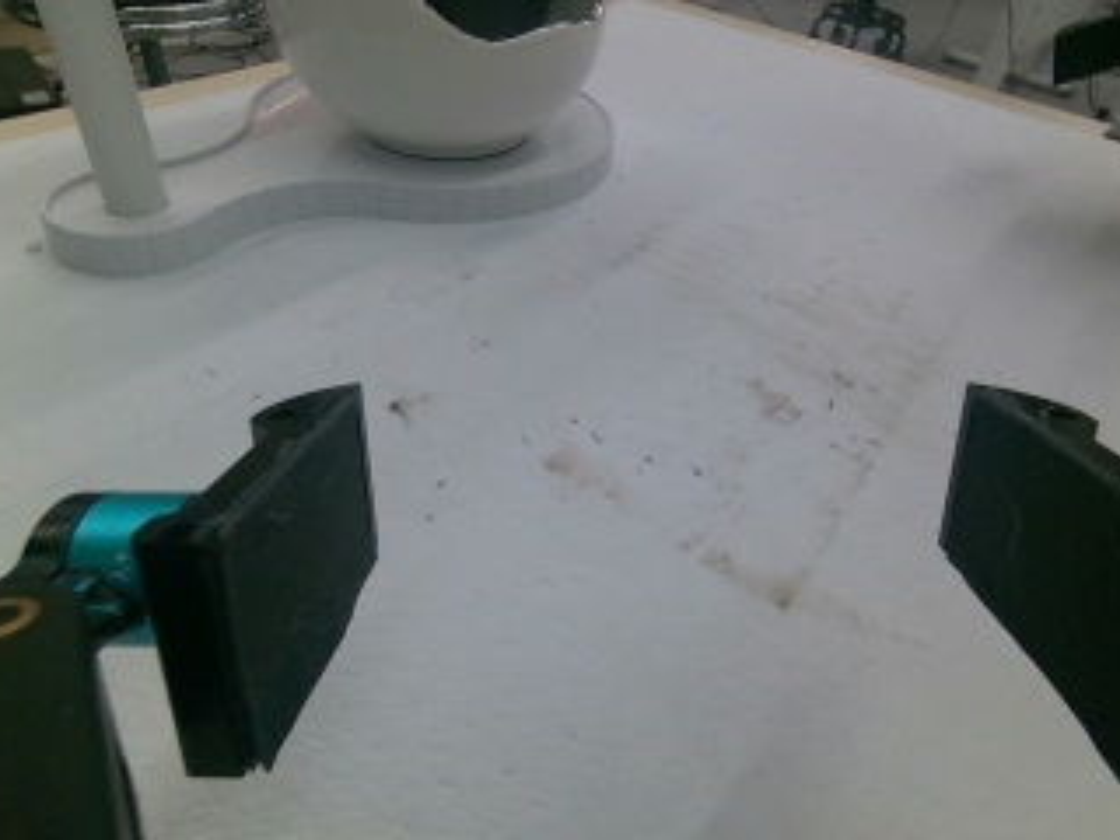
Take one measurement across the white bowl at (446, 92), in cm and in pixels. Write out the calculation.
Actual size ≈ 11.0 cm
Opposite edges: (302, 78), (582, 78)
Size in the image = 582 - 302 = 280 px
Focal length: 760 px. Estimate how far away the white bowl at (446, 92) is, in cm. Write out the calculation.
Distance = focal length × actual size / size in the image = 760 × 11.0 / 280 = 29.9 cm
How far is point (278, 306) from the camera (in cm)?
25.5
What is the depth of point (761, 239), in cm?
33.1
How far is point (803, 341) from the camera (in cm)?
27.4
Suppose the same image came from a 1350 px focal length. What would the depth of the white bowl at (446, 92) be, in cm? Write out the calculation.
Distance = focal length × actual size / size in the image = 1350 × 11.0 / 280 = 53.0 cm
